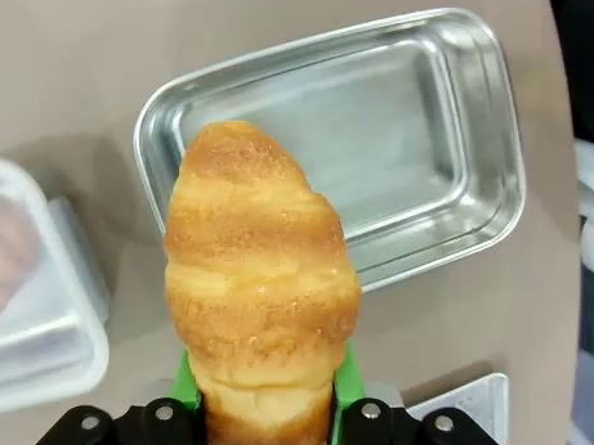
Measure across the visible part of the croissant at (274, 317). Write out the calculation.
Real size ≈ 4.6 cm
Opposite edges: (173, 319), (357, 317)
Apparent size = √((357 − 173)² + (319 − 317)²) = 184 px
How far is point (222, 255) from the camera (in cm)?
10.7
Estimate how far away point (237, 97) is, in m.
0.249
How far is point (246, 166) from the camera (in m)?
0.111
